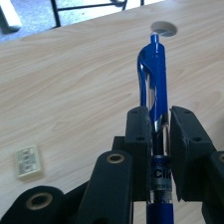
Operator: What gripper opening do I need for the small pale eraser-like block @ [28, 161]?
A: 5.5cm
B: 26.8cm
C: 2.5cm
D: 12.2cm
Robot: C: 2.5cm
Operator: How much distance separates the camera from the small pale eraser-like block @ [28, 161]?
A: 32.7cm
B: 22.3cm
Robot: B: 22.3cm
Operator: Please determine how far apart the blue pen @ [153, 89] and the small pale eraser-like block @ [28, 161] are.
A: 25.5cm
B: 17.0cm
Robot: B: 17.0cm
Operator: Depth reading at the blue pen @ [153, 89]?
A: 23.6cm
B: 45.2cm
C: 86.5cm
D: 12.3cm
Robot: D: 12.3cm
